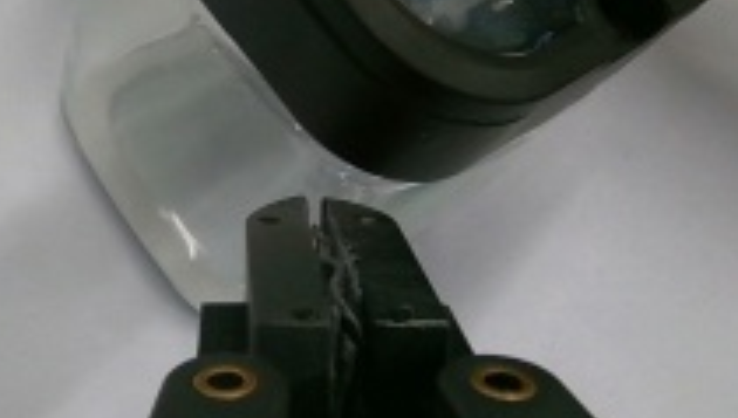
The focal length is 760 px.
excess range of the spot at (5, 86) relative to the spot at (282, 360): 3.0 inches.
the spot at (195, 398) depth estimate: 2.7 inches.
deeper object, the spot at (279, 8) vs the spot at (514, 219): The spot at (514, 219).
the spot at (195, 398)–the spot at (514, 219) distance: 5.6 inches.
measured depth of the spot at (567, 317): 7.6 inches.
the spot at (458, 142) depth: 4.1 inches.
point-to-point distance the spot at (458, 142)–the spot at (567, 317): 4.0 inches.
